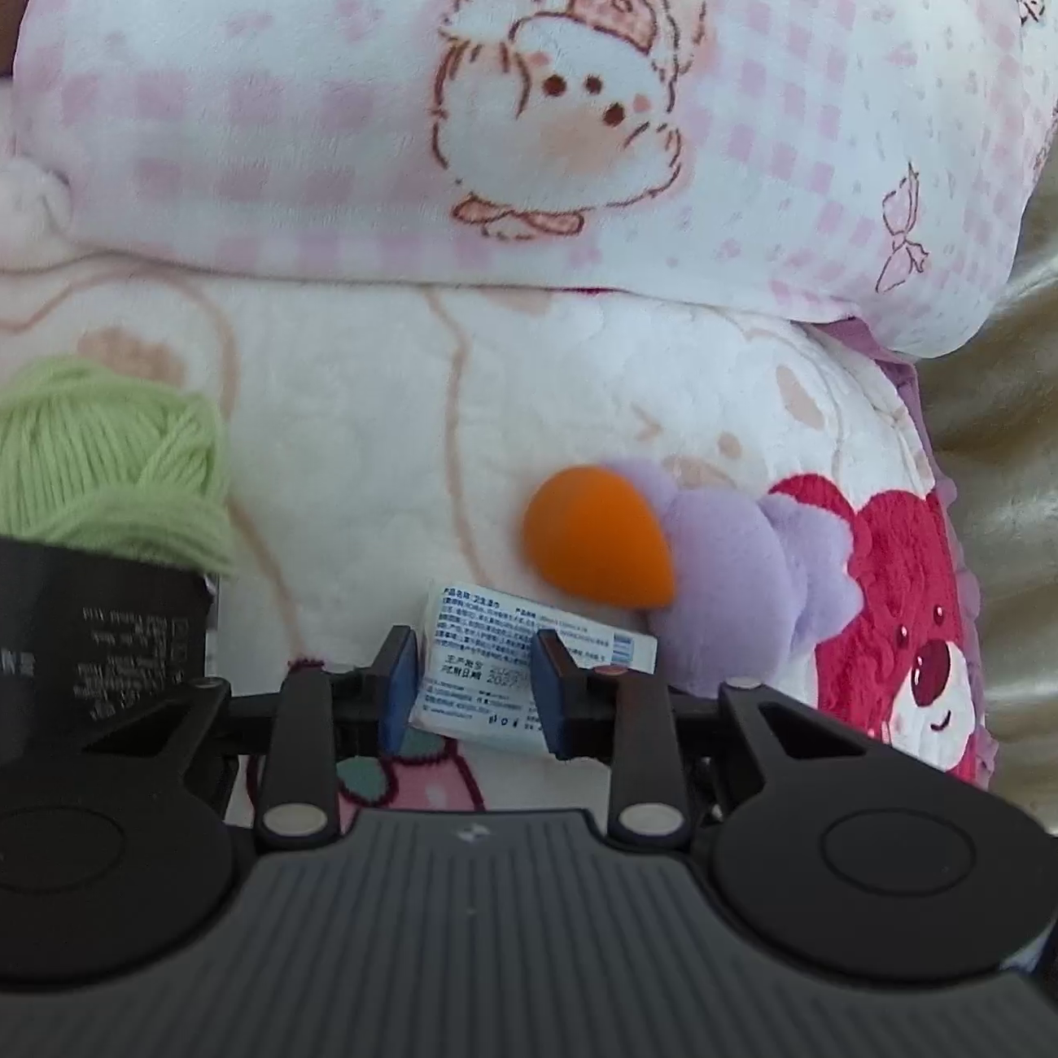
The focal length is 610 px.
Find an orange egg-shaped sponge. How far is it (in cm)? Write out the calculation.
Pixel: (595, 538)
Edge pixels: (521, 537), (664, 537)
Apparent size = 664 - 521 = 143 px
True size: about 4.4 cm
Depth = focal length * true size / apparent size = 610 * 4.4 / 143 = 18.8 cm
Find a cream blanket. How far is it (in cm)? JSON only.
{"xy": [383, 408], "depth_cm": 18.8}
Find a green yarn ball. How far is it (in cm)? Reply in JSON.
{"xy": [82, 465], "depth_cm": 9.5}
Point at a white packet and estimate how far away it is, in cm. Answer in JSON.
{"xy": [505, 631], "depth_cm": 14.8}
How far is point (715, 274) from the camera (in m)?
0.238
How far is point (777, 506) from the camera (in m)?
0.210
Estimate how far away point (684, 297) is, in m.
0.245
